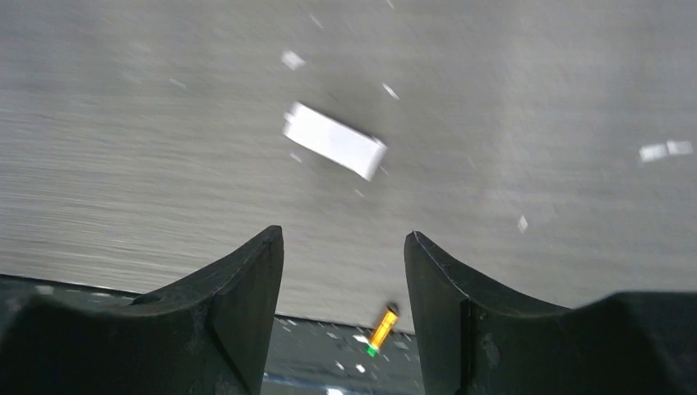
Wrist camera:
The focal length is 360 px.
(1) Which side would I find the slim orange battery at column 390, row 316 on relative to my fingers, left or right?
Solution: right
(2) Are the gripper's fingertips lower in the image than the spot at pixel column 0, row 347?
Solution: no
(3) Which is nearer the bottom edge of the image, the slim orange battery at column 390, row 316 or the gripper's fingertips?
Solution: the slim orange battery at column 390, row 316
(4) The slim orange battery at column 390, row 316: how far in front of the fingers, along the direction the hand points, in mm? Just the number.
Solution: 18
